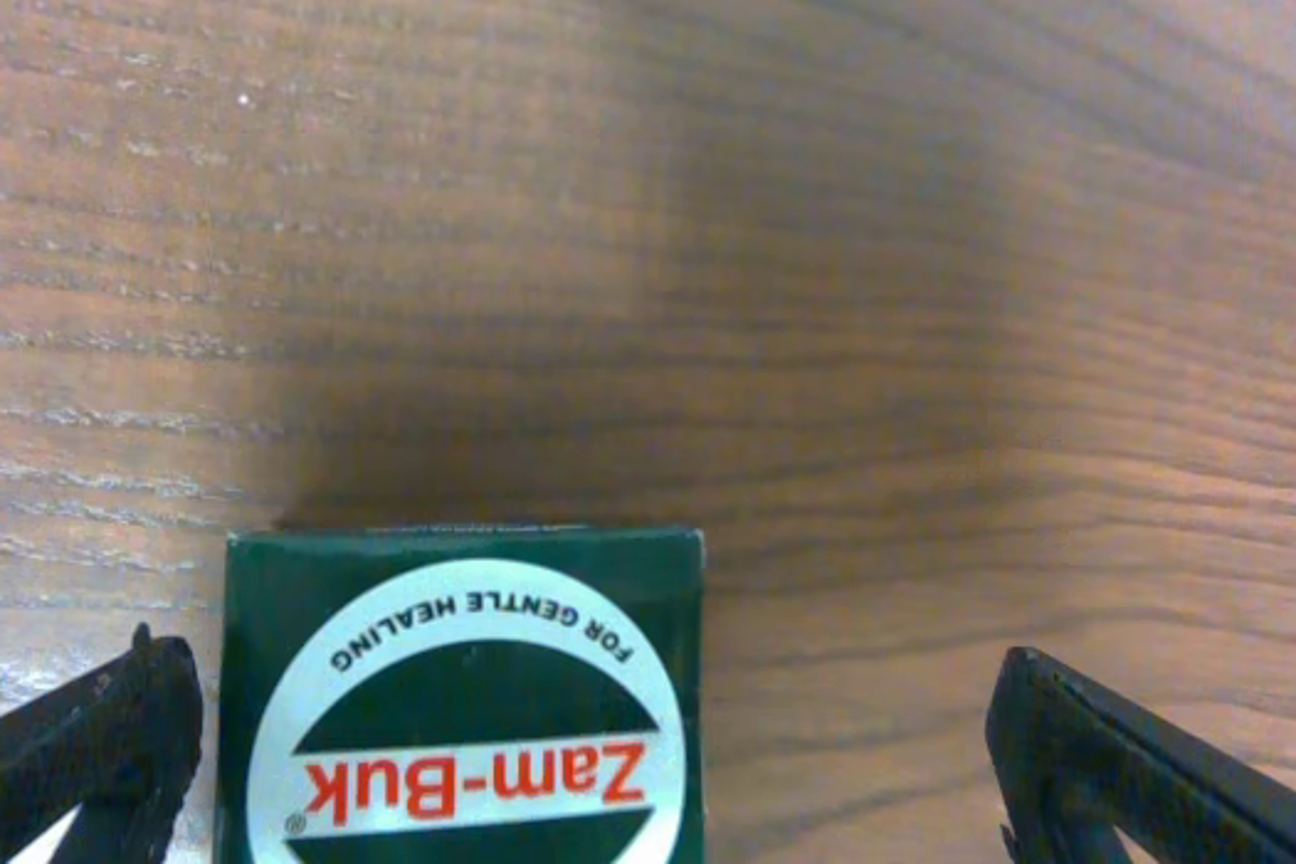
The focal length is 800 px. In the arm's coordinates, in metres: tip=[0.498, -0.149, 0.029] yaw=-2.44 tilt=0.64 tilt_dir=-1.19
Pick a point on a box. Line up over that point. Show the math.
Box: pixel (460, 662)
Going straight down, the gripper lands at: (583, 703)
Gap right in the image ≈ -0.015 m
Gap up in the image ≈ 0.005 m
Image right, in the arm's axes = (cos(yaw), sin(yaw)) = (cos(-2.44), sin(-2.44)) = (-0.764, -0.645)
Image up, in the arm's axes = (-sin(yaw), cos(yaw)) = (0.645, -0.764)
Move = gap right × image right + gap up × image up = -0.015 × (-0.764, -0.645) + 0.005 × (0.645, -0.764) = (0.015, 0.006) m
Goal = tip + move = (0.498, -0.149) + (0.015, 0.006) = (0.513, -0.143) m
Length of the move = √(0.015² + 0.006²) = 0.016 m
Lined up already (within 0.02 m)? 0.016 < 0.02, so yes
